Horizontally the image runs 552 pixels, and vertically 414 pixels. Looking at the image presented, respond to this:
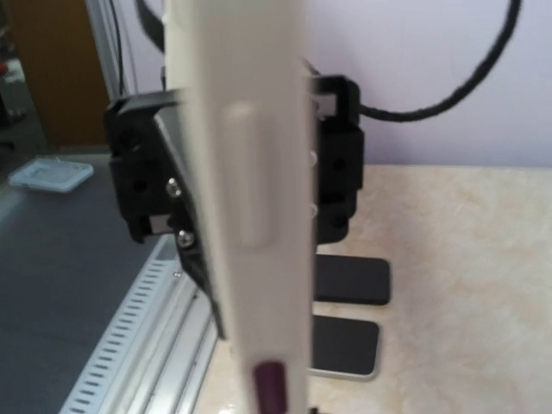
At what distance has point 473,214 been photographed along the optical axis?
0.59 meters

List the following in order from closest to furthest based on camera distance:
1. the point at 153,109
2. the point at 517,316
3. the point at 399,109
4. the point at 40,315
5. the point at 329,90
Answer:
the point at 153,109 → the point at 329,90 → the point at 517,316 → the point at 40,315 → the point at 399,109

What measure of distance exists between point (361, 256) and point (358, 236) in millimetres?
51

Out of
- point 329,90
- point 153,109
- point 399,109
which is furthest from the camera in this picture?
point 399,109

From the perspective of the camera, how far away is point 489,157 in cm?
72.9

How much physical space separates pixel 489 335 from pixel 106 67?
28.05 inches

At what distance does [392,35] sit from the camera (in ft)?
2.12

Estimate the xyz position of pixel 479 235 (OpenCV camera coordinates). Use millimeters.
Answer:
(275, 38, 547)

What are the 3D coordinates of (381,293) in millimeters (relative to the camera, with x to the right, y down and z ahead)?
(122, 96, 475)

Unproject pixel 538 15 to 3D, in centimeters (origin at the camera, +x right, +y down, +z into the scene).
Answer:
(40.8, -29.4, 57.9)

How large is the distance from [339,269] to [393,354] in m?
0.13

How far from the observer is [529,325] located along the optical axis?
419 millimetres

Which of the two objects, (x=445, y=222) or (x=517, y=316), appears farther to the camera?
(x=445, y=222)

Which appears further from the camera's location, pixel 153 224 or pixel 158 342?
pixel 158 342

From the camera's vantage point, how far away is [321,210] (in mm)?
182

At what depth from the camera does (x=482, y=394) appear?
36.3cm

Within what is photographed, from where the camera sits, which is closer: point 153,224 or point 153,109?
point 153,109

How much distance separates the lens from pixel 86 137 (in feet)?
5.21

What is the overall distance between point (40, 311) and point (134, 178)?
16.79 inches

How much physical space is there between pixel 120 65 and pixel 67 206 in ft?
0.85

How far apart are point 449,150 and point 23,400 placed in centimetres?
72.5

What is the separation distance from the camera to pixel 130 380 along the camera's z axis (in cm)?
41.0

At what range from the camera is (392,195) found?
25.39 inches
